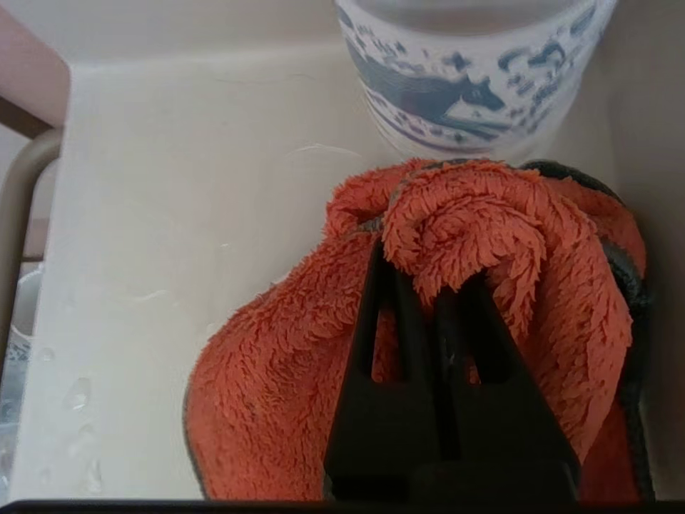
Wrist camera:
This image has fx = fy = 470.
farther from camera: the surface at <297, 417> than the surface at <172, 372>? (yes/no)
no
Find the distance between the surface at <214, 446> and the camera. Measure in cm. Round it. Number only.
12
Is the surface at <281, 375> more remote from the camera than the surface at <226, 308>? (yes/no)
no
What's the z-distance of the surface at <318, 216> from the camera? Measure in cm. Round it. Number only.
18
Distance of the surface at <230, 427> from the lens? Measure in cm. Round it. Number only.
12
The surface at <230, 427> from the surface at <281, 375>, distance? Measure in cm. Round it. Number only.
2
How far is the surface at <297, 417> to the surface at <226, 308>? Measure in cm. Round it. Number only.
7
